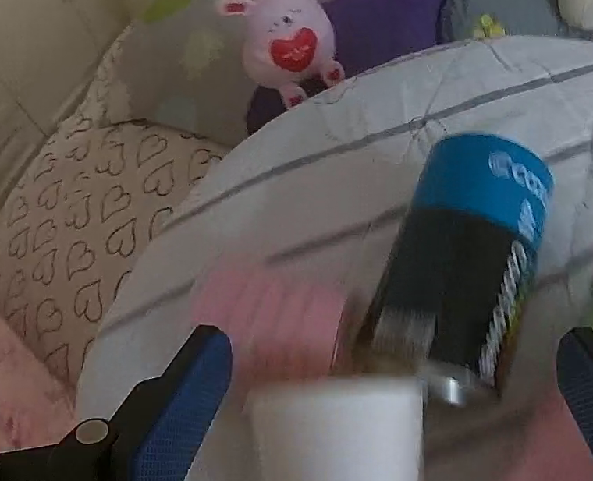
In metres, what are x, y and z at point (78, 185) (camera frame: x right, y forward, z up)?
(-0.545, 1.103, 0.125)

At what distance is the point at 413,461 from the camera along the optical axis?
0.489 feet

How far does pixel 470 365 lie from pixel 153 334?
190mm

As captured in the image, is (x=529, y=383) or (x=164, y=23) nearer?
(x=529, y=383)

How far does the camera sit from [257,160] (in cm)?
32.3

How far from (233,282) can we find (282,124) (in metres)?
0.17

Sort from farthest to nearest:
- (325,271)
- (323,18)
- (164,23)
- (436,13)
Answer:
(164,23)
(436,13)
(323,18)
(325,271)

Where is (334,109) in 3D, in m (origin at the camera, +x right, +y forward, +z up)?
(0.025, 0.325, 0.090)

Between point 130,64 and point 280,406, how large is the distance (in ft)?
3.75

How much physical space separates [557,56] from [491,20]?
1.359ft

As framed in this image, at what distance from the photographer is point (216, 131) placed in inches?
38.40

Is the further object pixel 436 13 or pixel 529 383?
pixel 436 13

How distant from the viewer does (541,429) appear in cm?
14.6

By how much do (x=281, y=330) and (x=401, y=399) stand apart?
0.06 m

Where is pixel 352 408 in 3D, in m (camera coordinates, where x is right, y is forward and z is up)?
(0.017, 0.155, -0.057)

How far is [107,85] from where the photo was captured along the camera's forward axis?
1277mm

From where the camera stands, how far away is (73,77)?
167.0cm

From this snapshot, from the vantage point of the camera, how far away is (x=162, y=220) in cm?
93.9

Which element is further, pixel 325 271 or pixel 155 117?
pixel 155 117

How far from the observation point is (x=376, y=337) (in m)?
0.18

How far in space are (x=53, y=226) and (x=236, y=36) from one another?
0.62 meters

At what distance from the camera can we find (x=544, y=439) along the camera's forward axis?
142mm

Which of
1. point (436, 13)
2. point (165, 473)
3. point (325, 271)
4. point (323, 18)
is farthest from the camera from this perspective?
point (436, 13)
